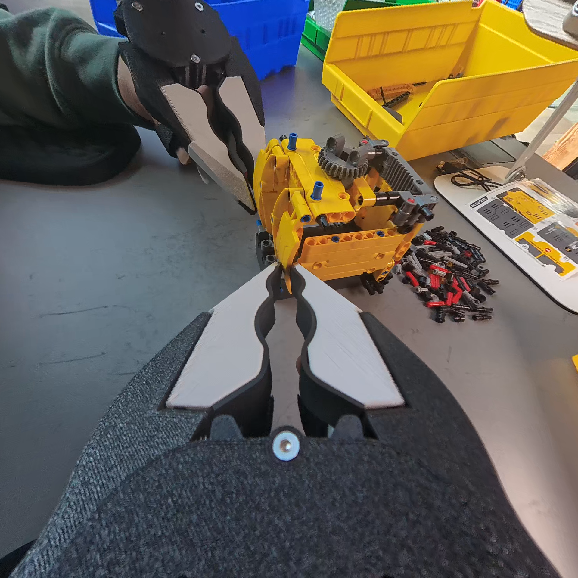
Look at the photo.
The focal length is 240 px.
How far off is pixel 25,15 from the dark green sleeve at 53,72?
4.8 cm.
Which one is closer to the lens, pixel 55,213 or pixel 233,298, in this image?
Pixel 233,298.
Compare the depth of pixel 254,405 and pixel 77,256. Which is farther?
Pixel 77,256.
How far do you reckon the black fingerless glove at 166,137 is from pixel 233,298?
24.7 cm.
Looking at this photo, what's the depth of the black fingerless glove at 166,137?
25.5 cm.
How far does pixel 365,215 sit from pixel 55,213?
27.5 cm.
What's the length of the vector from pixel 254,405 to pixel 77,256?
22.0 cm.
What is the depth value of pixel 25,15?
21.3 cm.
